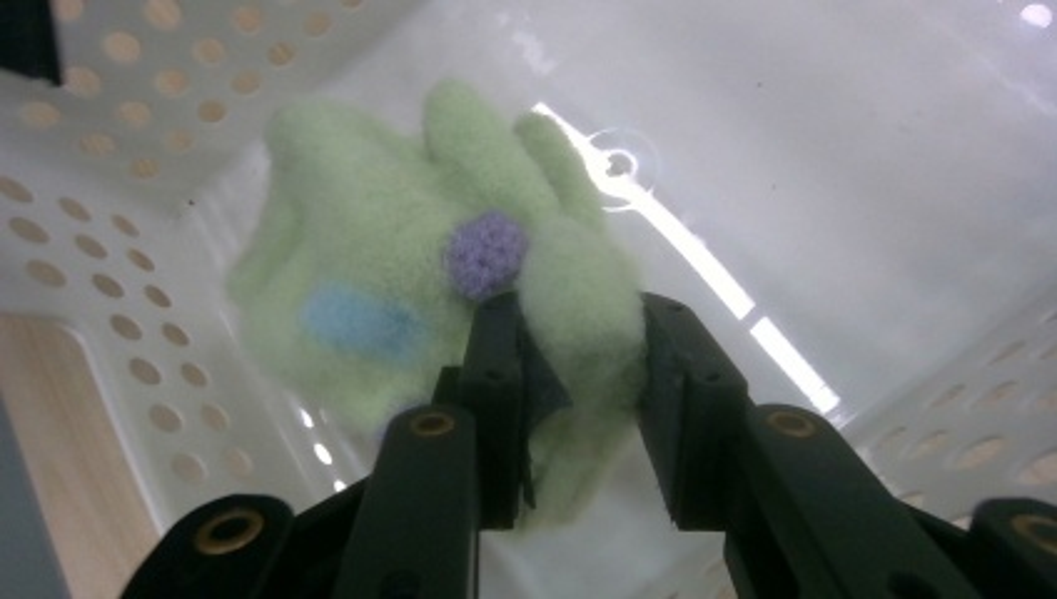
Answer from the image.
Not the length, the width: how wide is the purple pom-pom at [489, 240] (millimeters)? about 14mm
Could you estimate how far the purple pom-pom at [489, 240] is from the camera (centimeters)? about 8.9cm
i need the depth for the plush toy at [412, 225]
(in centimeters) about 8.9cm
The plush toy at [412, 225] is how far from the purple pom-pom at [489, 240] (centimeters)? about 1.3cm
